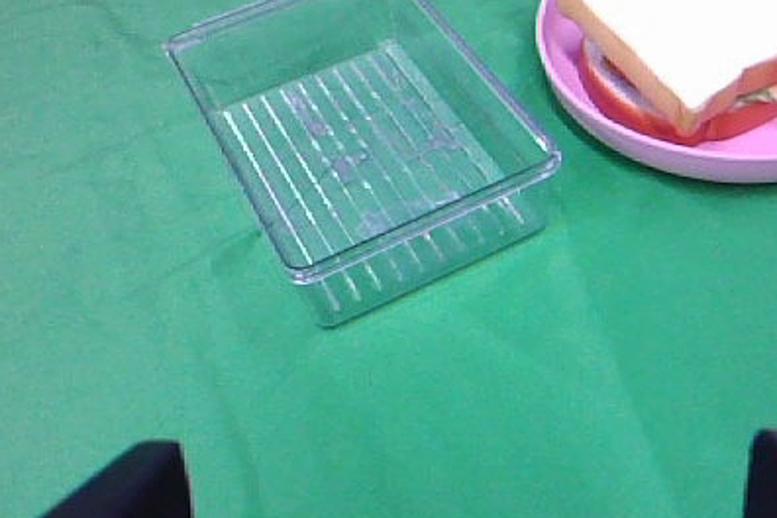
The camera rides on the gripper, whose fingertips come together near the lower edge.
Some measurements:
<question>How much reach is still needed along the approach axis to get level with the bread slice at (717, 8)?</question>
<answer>roughly 39.5 centimetres</answer>
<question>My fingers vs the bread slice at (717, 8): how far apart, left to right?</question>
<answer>13.3 centimetres to the right</answer>
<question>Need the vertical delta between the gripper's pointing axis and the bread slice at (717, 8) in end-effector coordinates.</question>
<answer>1.2 centimetres up</answer>
